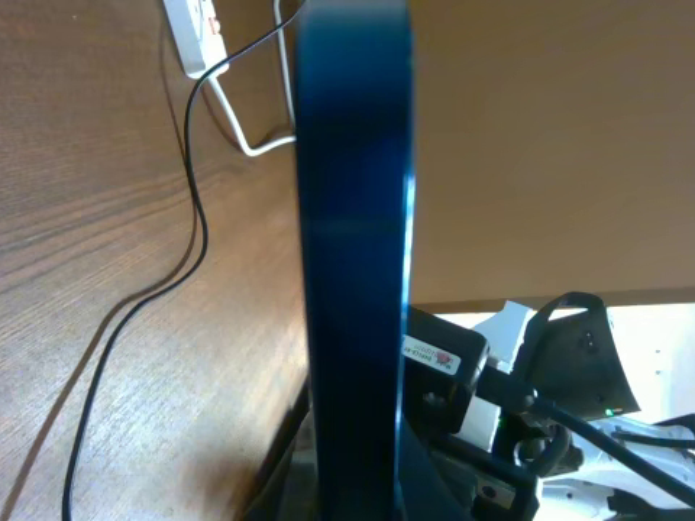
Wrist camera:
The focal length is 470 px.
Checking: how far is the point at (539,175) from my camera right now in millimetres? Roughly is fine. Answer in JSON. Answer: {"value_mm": 848}
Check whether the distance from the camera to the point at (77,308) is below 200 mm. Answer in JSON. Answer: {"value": false}
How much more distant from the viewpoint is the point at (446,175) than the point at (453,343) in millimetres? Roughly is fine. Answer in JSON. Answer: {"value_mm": 719}
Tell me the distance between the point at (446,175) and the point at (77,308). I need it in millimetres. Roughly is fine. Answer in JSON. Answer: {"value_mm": 711}
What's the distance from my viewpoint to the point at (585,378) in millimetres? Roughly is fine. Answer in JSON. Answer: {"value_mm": 237}
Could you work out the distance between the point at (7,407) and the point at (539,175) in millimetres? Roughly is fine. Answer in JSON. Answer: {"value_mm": 830}
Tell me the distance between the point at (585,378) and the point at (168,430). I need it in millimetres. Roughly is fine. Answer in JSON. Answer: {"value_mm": 317}
